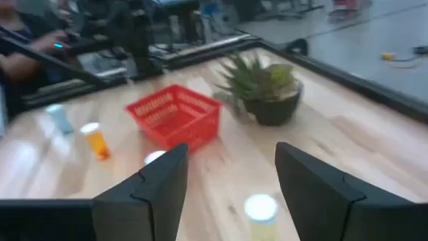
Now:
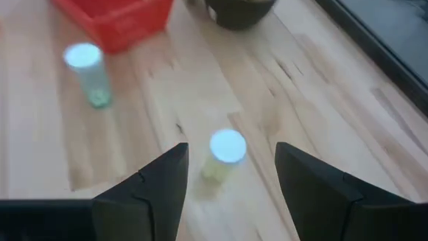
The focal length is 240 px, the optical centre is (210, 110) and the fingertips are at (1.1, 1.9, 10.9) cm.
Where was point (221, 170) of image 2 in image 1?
[259, 231]
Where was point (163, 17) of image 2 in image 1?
[214, 127]
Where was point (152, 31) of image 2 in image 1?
[208, 139]
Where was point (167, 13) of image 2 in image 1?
[217, 124]
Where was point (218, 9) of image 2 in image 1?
[256, 113]
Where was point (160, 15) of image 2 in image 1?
[211, 126]
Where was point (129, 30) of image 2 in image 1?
[189, 140]
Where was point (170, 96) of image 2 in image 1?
[223, 185]
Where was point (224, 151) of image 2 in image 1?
[256, 211]
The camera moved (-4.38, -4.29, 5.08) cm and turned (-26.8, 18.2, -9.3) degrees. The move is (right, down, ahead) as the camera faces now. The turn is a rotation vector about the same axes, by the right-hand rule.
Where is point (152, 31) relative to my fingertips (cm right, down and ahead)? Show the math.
In image 1: (208, 139)
Lens distortion: small
With the camera's turn undone = (208, 139) rotated by (26.8, -18.2, 9.3) degrees = (130, 13)
Disparity in x = 130 - 152 = -22 px
Pixels from centre = 130 - 210 = -80 px
Depth = (focal length × move right - pixels from centre × move ahead) / disparity = (240 × (-4.38) - (-80) × 5.08) / (-22) = (-1051.2 - (-406.4)) / (-22) = -644.8 / (-22) = 29.3 cm
Right of the camera = (x - centre x) × depth / focal length = (152 - 210) × 29.3 / 240 = -7.1 cm
Down from the camera = (y - centre y) × depth / focal length = (31 - 110) × 29.3 / 240 = -9.6 cm
Offset = (right, down, depth) - fingertips = (-7.1, -9.6, 29.3) - (1.1, 1.9, 10.9) = (-8.2, -11.5, 18.4) cm
If I closed now, would that point be between the fingertips? no
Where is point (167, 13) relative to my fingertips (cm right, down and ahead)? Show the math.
In image 1: (217, 124)
Lens distortion: small
With the camera's turn undone = (217, 124) rotated by (26.8, -18.2, 9.3) degrees = (142, -3)
Disparity in x = 142 - 167 = -25 px
Pixels from centre = 142 - 210 = -68 px
Depth = (focal length × move right - pixels from centre × move ahead) / disparity = (240 × (-4.38) - (-68) × 5.08) / (-25) = (-1051.2 - (-345.44)) / (-25) = -705.76 / (-25) = 28.2 cm
Right of the camera = (x - centre x) × depth / focal length = (167 - 210) × 28.2 / 240 = -5.1 cm
Down from the camera = (y - centre y) × depth / focal length = (13 - 110) × 28.2 / 240 = -11.4 cm
Offset = (right, down, depth) - fingertips = (-5.1, -11.4, 28.2) - (1.1, 1.9, 10.9) = (-6.2, -13.3, 17.3) cm
If I closed now, would that point be between the fingertips? no
